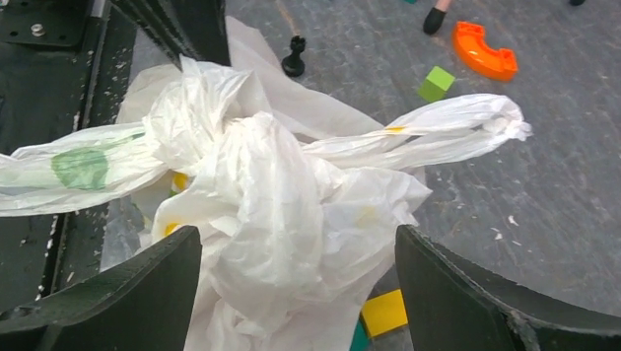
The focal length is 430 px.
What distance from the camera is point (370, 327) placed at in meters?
0.31

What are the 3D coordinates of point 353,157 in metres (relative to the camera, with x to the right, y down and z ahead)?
(0.020, -0.009, 0.203)

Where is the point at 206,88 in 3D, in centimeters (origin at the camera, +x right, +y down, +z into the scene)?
(-4.1, -3.4, 16.7)

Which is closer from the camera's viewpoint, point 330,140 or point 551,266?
point 330,140

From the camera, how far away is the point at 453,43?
1.651 feet

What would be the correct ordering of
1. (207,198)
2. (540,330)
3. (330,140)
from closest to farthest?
(540,330) < (207,198) < (330,140)

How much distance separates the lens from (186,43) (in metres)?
0.17

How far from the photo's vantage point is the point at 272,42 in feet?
1.48

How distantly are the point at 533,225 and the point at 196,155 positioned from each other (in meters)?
0.35

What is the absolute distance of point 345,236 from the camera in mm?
182

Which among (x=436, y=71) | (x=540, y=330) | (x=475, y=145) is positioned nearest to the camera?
(x=540, y=330)

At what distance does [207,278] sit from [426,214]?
0.842 feet

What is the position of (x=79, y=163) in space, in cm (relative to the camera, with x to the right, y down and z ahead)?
(-9.8, -0.5, 17.9)

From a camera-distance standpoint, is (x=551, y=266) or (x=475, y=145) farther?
(x=551, y=266)

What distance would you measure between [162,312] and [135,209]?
0.24m

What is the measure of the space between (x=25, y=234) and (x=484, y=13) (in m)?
0.56

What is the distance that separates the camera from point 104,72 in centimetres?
39.9

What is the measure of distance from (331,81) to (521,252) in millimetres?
241

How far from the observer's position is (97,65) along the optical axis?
39.7cm

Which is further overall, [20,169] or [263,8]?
[263,8]

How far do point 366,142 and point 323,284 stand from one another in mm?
72

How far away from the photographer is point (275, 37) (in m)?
0.45

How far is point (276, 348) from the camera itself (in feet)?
0.61
